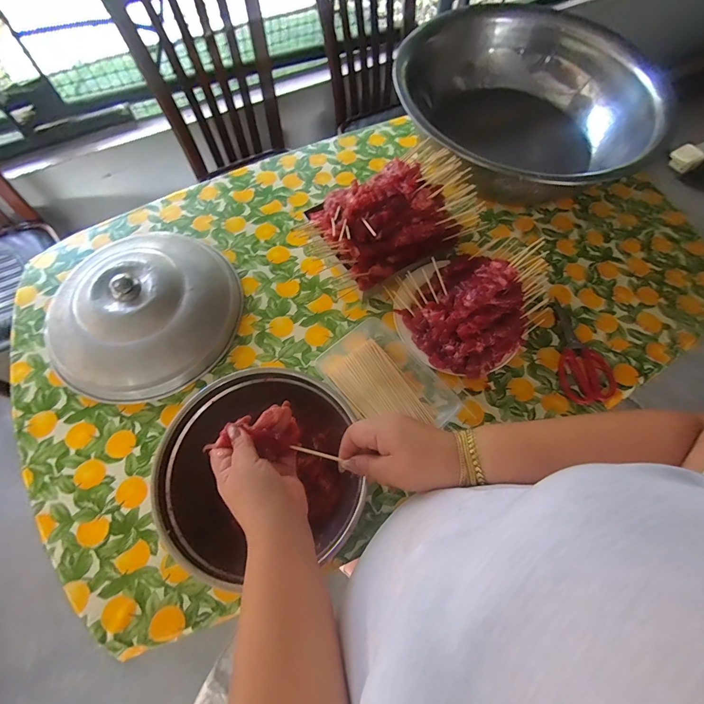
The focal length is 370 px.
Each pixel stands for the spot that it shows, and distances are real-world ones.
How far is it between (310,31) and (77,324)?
133.6cm

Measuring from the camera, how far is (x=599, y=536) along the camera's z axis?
7.23 inches

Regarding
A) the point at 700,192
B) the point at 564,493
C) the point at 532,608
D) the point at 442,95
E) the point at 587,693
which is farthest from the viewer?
the point at 700,192

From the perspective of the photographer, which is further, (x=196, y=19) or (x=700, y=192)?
(x=700, y=192)

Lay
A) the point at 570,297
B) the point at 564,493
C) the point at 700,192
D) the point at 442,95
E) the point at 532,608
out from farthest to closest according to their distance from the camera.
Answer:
the point at 700,192
the point at 442,95
the point at 570,297
the point at 564,493
the point at 532,608

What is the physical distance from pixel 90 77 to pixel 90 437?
4.042ft

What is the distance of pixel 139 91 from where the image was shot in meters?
1.255

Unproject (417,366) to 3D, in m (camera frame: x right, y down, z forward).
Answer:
(0.122, 0.027, 0.685)

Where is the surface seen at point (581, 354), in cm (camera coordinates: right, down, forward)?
(44.7, 0.5, 71.2)

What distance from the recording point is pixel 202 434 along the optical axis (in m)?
0.559

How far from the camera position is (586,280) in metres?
0.797

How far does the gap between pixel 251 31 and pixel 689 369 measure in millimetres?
2053

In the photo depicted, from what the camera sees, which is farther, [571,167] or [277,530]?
[571,167]

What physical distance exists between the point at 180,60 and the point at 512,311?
3.835ft

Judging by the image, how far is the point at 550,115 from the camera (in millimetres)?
968

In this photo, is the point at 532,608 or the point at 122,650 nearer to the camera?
the point at 532,608

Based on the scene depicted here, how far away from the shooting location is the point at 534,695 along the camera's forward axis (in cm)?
15.1

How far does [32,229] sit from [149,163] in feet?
1.373

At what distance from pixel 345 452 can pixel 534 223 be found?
74.6 cm

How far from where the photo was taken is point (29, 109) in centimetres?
110.0

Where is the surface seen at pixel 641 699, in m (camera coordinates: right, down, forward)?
(0.107, 0.129, 0.135)

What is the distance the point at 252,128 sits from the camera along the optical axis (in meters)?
1.274

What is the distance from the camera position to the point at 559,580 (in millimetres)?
180
